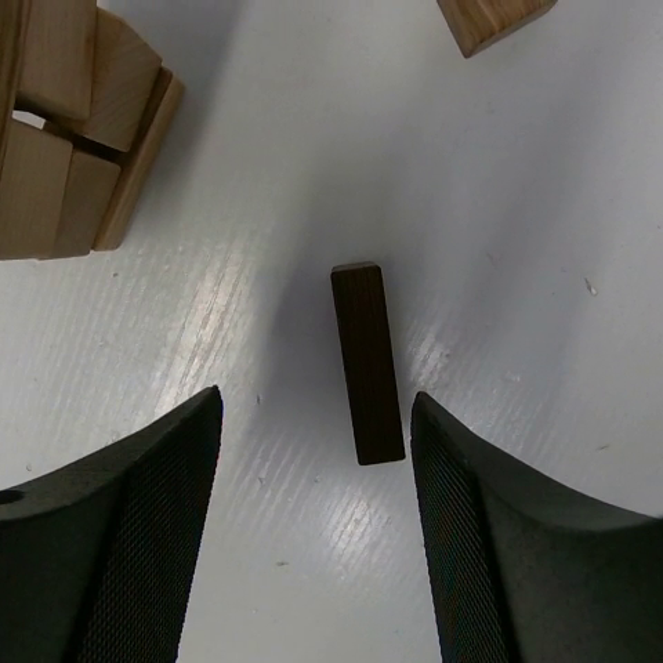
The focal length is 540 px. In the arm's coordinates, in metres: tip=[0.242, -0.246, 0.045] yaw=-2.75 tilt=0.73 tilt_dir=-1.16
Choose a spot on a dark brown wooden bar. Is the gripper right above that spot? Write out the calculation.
Dark brown wooden bar: at (368, 362)
Where the gripper would land: (320, 368)
Error right in the image ≈ 0.015 m
Error up in the image ≈ 0.008 m
Image right, in the arm's axes = (cos(yaw), sin(yaw)) = (cos(-2.75), sin(-2.75)) = (-0.924, -0.382)
Image up, in the arm's axes = (-sin(yaw), cos(yaw)) = (0.382, -0.924)
Move = error right × image right + error up × image up = 0.015 × (-0.924, -0.382) + 0.008 × (0.382, -0.924) = (-0.011, -0.013) m
New position = tip + move = (0.242, -0.246) + (-0.011, -0.013) = (0.231, -0.259) m
Distance to move = √((-0.011)² + (-0.013)²) = 0.017 m
Lined up (within 0.02 m)? 0.017 < 0.02, so yes
